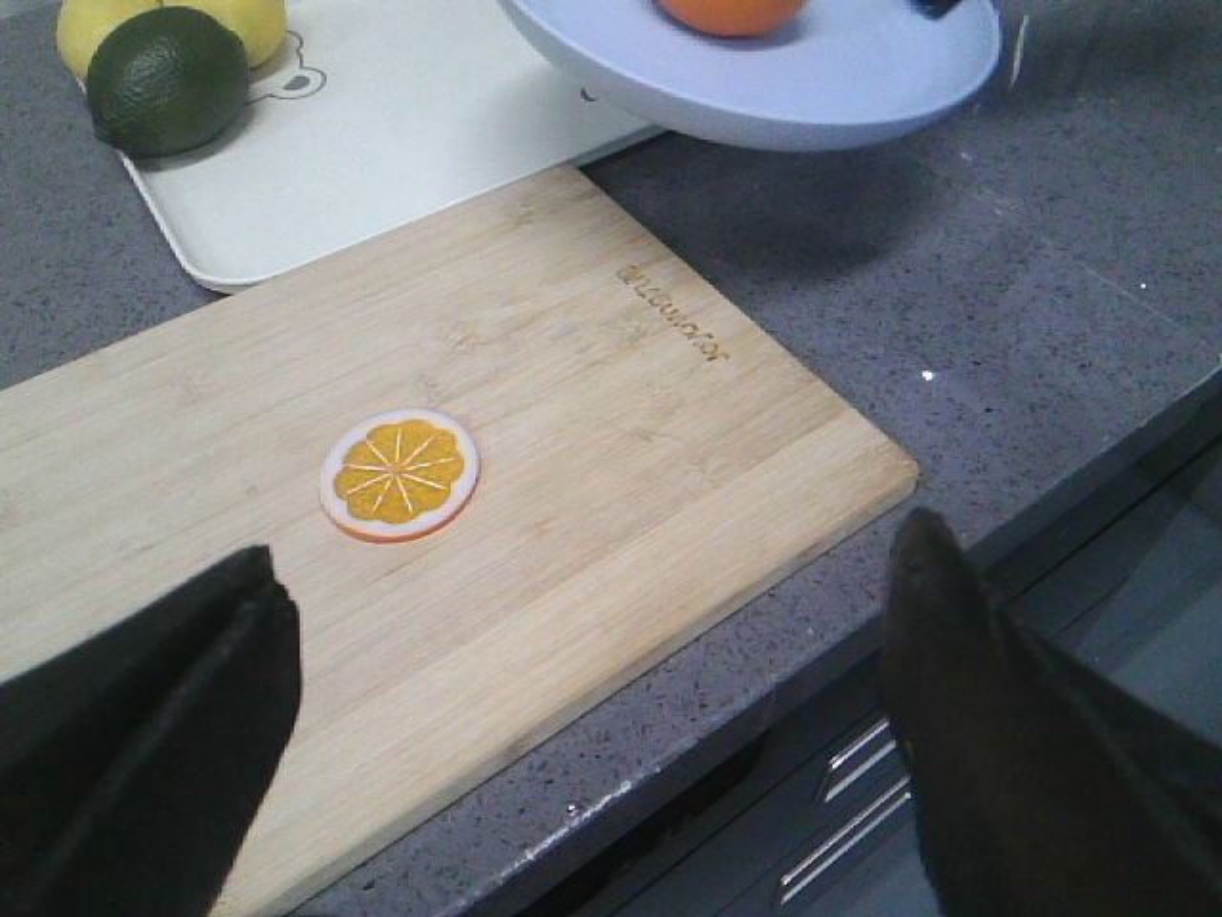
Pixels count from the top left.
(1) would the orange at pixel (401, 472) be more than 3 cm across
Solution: yes
